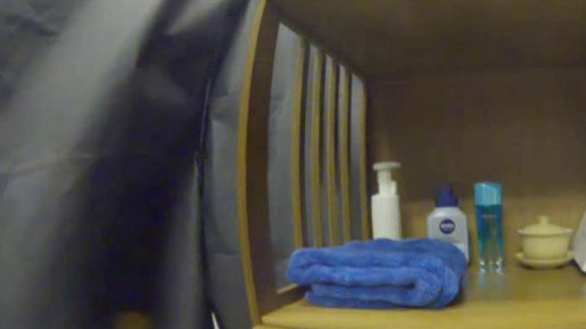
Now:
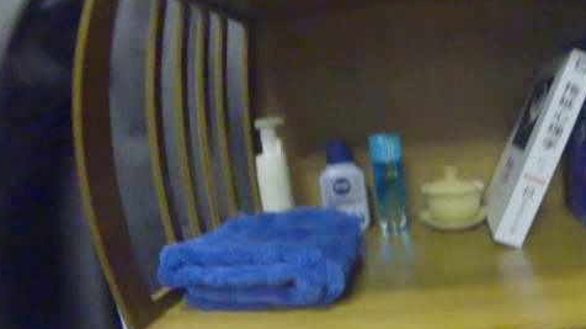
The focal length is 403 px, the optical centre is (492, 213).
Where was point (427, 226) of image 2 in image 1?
[521, 264]
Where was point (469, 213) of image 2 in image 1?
[559, 253]
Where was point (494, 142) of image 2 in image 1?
[581, 194]
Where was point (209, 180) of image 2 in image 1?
[332, 208]
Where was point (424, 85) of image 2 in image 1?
[521, 142]
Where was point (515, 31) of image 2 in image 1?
out of view
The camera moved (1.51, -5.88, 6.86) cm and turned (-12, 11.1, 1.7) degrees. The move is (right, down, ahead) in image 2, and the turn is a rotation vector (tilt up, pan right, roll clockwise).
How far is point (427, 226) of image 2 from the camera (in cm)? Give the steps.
Match in image 1: (521, 264)
Lens distortion: too large to triangulate
Depth by eye: about 54.2 cm
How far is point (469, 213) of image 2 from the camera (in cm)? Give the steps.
Match in image 1: (559, 253)
Lens distortion: too large to triangulate
Depth by eye: about 50.7 cm
